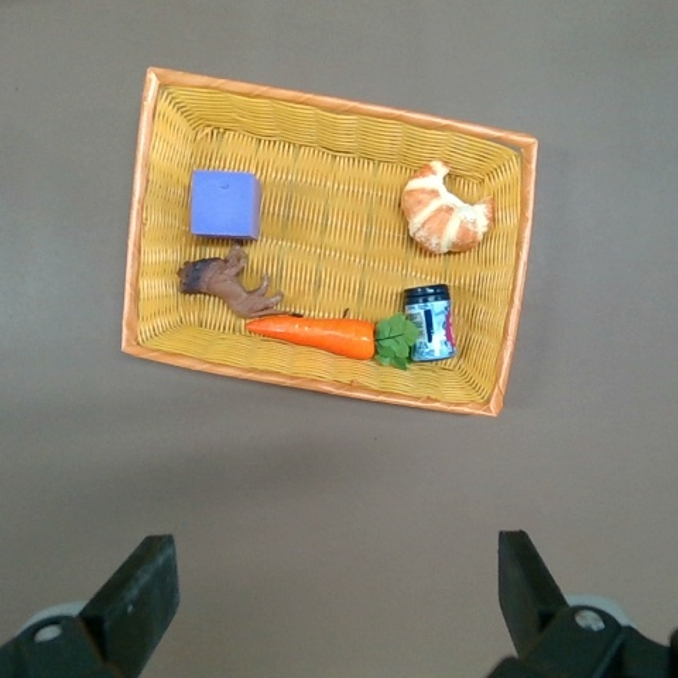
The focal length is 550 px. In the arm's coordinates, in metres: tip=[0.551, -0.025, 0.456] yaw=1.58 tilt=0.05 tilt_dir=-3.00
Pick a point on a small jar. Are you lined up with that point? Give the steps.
Small jar: pixel (427, 304)
Where the gripper would land: (365, 372)
Offset right in the image ≈ 0.066 m
Offset up in the image ≈ 0.071 m
Image right, in the arm's axes = (cos(yaw), sin(yaw)) = (cos(1.58), sin(1.58)) = (-0.009, 1.000)
Image up, in the arm's axes = (-sin(yaw), cos(yaw)) = (-1.000, -0.009)
Move = offset right × image right + offset up × image up = 0.066 × (-0.009, 1.000) + 0.071 × (-1.000, -0.009) = (-0.072, 0.065) m
Goal = tip + move = (0.551, -0.025) + (-0.072, 0.065) = (0.479, 0.040) m
Length of the move = √((-0.072)² + 0.065²) = 0.097 m
Lined up (within 0.02 m)? 0.097 ≥ 0.02, so no
